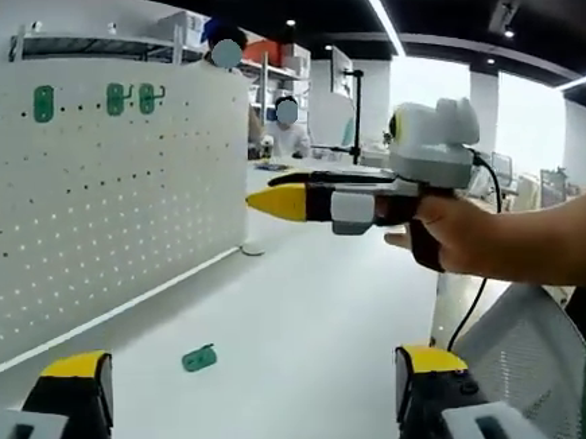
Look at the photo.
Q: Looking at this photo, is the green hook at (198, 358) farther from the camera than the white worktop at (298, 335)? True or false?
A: False
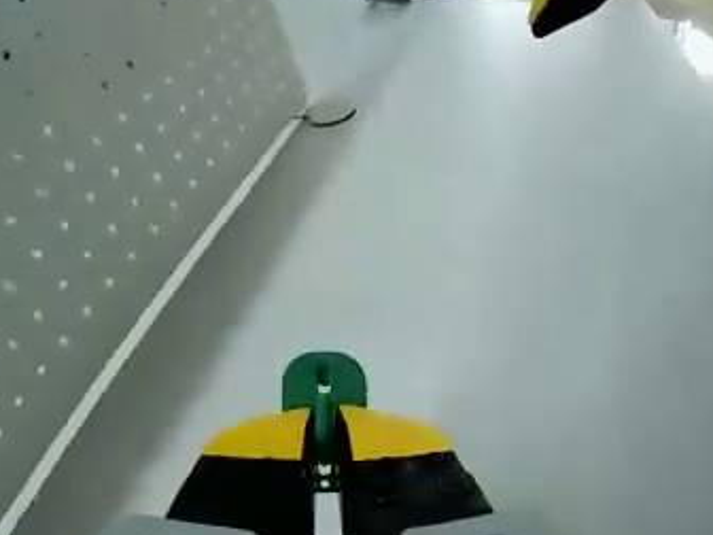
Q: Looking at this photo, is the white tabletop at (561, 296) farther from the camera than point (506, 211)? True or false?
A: False
